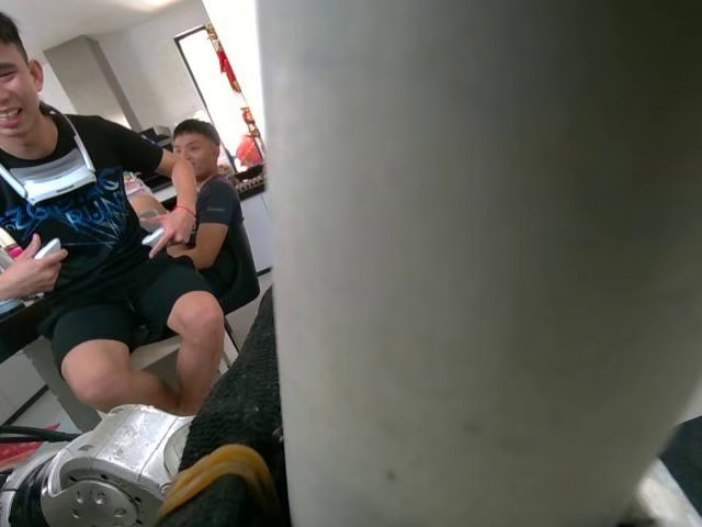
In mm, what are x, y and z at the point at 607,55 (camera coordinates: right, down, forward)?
(25, -19, 42)

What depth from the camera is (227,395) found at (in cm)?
6.8

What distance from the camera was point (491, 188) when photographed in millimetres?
46

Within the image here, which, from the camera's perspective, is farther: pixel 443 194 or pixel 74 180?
pixel 74 180

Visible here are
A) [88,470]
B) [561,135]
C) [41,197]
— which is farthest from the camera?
[41,197]

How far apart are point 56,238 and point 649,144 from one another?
3.739ft

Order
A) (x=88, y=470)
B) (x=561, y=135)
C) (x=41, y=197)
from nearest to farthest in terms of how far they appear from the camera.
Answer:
(x=561, y=135) < (x=88, y=470) < (x=41, y=197)

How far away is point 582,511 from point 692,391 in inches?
0.90

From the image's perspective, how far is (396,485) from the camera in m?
0.061

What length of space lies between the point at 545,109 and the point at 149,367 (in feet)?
3.427

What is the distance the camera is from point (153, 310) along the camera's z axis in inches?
39.93

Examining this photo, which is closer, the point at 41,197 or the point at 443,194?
the point at 443,194

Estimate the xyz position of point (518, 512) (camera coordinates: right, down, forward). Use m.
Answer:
(0.024, 0.037, 0.062)

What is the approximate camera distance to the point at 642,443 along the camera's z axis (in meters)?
0.062

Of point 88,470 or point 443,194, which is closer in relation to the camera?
point 443,194

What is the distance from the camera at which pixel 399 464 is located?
0.196ft

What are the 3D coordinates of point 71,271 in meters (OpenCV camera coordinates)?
(-0.614, 0.039, 0.976)

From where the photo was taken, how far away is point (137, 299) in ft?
3.353

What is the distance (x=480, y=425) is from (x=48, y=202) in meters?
1.132

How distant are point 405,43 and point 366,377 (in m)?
0.038

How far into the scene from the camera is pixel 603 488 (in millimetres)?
62

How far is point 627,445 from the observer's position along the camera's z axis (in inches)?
2.38

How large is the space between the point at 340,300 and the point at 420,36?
0.030m
